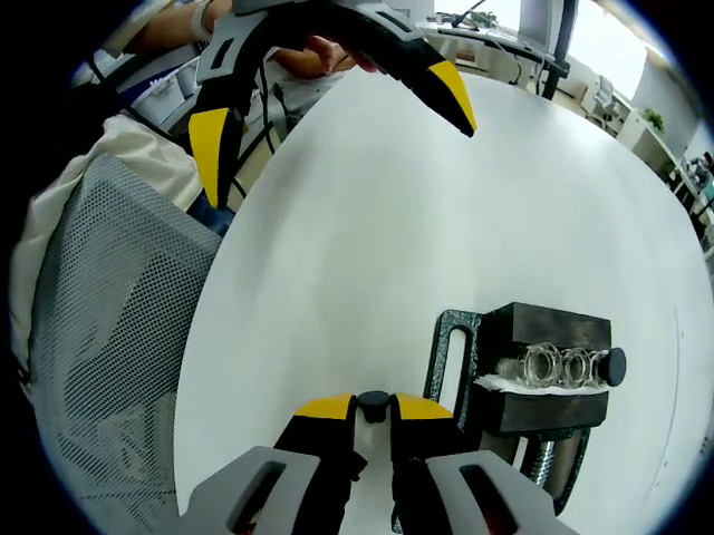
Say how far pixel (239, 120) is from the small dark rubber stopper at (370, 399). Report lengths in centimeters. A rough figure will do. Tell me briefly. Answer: I'd say 16 centimeters.
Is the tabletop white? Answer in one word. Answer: Yes
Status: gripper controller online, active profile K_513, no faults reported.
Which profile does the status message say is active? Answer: K_513
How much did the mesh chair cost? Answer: Can't tell from the photo.
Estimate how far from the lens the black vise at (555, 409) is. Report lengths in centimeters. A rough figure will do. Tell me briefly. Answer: Looks like 7 centimeters.
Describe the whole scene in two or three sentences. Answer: A gripper with yellow-tipped fingers reaches over a white table, where a dark vise-like clamp holds some clear glass pieces. Another yellow-tipped gripper is at the top, near a person's arm and hand. A grey mesh chair is on the left, and desks and plants can be seen in the bright room behind.
